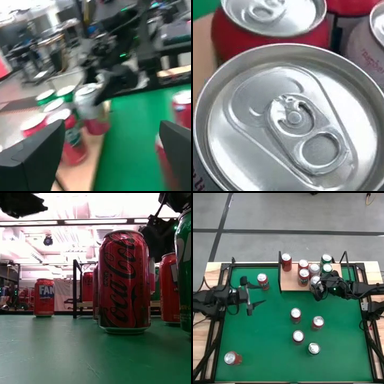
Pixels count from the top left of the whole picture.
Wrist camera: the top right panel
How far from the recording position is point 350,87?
0.092m

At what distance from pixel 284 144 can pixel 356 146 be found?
0.063 ft

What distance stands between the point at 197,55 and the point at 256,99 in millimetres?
221

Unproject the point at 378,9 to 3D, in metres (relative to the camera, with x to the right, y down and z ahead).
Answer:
(0.046, -0.044, 0.160)

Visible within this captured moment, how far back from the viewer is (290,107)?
8.3cm

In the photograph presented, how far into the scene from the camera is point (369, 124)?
85 millimetres

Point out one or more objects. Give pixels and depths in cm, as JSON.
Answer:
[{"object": "white raspberry-lime can", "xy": [291, 138], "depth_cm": 7.7}]

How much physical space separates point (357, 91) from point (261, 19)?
0.230 ft

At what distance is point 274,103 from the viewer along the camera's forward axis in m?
0.082

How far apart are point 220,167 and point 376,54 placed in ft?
0.329

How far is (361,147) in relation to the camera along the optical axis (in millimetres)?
80

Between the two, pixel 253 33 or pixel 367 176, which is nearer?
pixel 367 176

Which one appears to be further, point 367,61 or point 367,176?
point 367,61

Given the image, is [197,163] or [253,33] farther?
[253,33]

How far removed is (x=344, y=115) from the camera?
0.085 meters

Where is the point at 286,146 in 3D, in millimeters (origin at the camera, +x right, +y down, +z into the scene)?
(-1, 13, 76)

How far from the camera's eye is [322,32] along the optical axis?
0.501ft

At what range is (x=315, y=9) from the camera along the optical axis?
155mm
